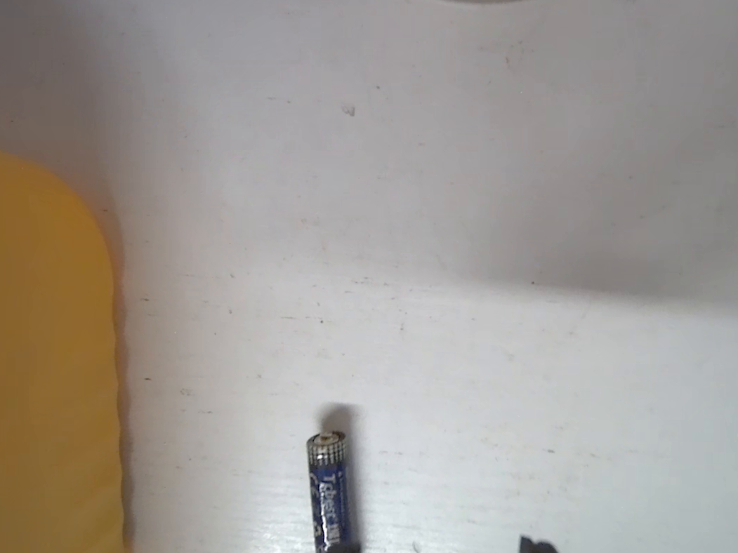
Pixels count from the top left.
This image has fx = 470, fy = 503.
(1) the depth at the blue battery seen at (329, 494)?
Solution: 15.7 cm
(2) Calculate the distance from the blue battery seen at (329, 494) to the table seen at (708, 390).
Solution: 12.8 cm
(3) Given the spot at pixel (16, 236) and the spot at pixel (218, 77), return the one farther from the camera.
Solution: the spot at pixel (218, 77)
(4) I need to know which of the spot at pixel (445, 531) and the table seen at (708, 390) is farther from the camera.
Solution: the spot at pixel (445, 531)
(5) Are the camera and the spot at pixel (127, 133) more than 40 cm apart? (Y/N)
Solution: N
